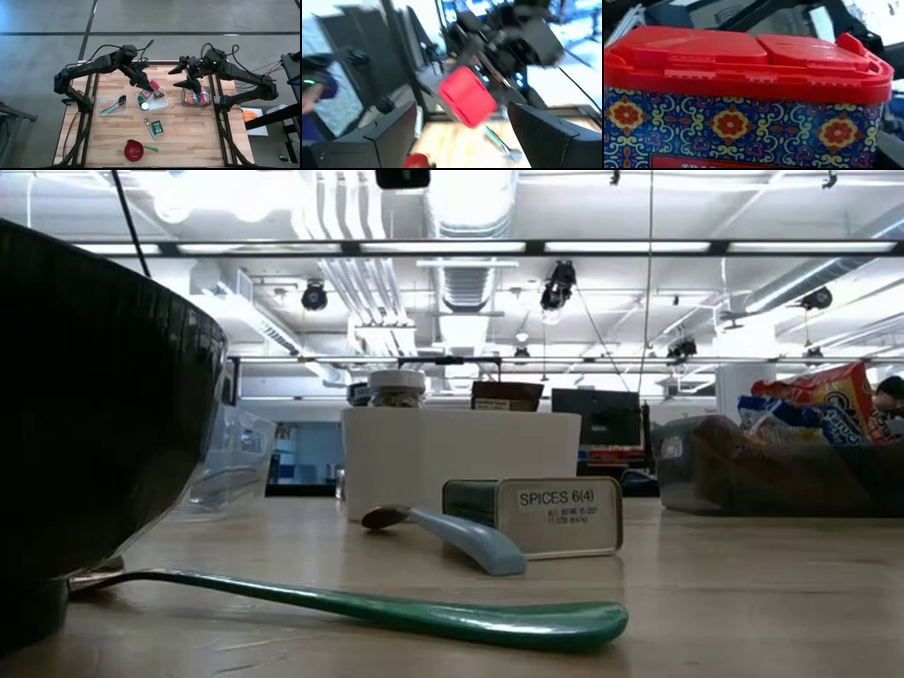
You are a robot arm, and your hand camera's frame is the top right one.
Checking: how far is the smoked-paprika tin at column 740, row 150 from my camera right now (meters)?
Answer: Around 0.074 meters.
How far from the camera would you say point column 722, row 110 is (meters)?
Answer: Around 0.071 meters.
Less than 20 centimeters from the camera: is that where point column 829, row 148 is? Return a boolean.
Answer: True
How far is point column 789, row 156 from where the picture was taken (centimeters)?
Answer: Around 7.5 centimeters.
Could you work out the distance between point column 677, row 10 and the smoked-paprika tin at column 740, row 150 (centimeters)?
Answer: Around 187.9 centimeters.
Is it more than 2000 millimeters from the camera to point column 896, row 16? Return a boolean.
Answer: True
